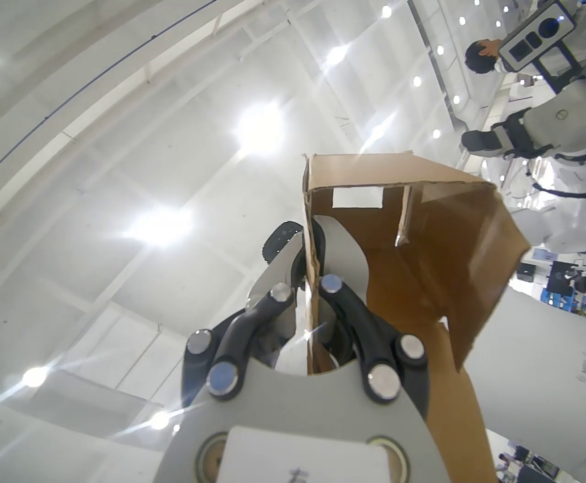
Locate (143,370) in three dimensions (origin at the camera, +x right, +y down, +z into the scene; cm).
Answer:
(-283.1, 253.1, 367.8)

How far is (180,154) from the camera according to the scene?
342.6cm

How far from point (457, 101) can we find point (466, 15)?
70.25 inches

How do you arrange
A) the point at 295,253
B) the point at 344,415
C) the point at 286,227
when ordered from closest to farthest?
the point at 344,415 → the point at 295,253 → the point at 286,227

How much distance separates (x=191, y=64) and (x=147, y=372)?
5.267 metres

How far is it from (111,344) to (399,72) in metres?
7.187

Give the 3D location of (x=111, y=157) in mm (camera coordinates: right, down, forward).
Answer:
(-2849, -1102, 3107)

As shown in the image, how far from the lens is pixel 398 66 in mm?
4112

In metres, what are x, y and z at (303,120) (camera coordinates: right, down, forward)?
(0.075, -1.939, 3.833)

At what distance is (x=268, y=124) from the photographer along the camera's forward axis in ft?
12.146

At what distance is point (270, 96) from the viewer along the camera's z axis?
3.630 meters

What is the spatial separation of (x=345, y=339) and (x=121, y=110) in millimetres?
4406

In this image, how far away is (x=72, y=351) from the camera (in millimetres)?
3251

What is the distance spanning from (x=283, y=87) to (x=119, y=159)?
112.32 inches

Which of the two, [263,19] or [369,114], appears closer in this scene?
[263,19]

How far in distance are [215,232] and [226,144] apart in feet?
4.933

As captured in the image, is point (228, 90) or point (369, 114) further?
point (369, 114)

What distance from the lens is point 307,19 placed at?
3.497m

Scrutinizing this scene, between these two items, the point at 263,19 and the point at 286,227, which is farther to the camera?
the point at 263,19

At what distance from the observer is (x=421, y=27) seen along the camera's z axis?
4.075 m

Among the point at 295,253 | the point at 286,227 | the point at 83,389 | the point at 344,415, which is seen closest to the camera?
the point at 344,415

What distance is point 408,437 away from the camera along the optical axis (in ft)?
0.154

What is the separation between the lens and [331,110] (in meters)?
3.931
